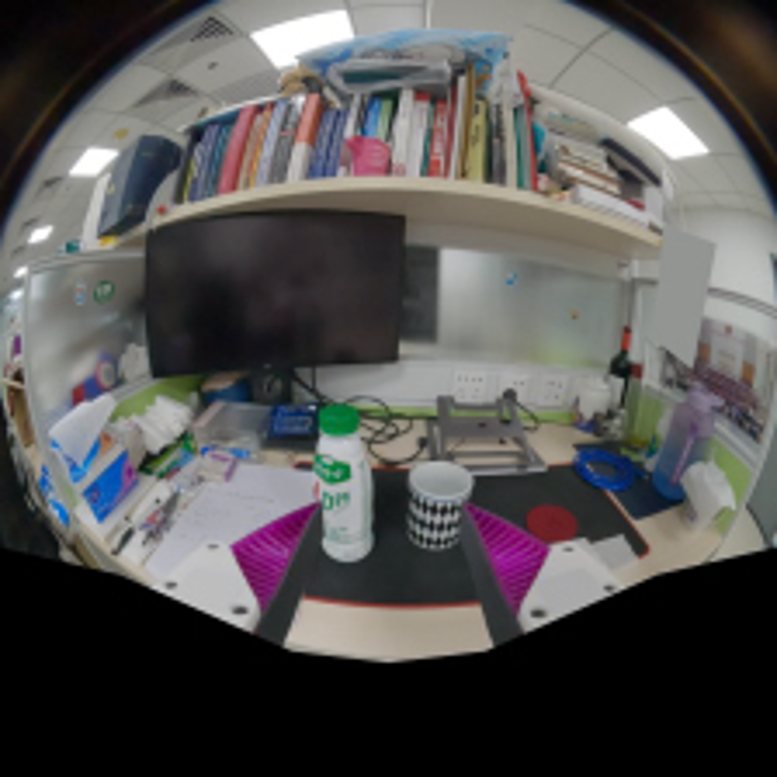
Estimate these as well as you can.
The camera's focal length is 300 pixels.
Is the large dark monitor at (275, 296) at a larger or smaller distance from the camera than the short cup at (438, 508)? Say farther or closer. Answer in JSON.

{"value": "farther"}

Moving the short cup at (438, 508) toward the large dark monitor at (275, 296): is that a move to the left or to the right in this view? Answer in JSON.

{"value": "left"}

Moving the large dark monitor at (275, 296) so it sits at the white bottle at (345, 490): farther from the camera, or closer to the camera? Answer in JSON.

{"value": "closer"}

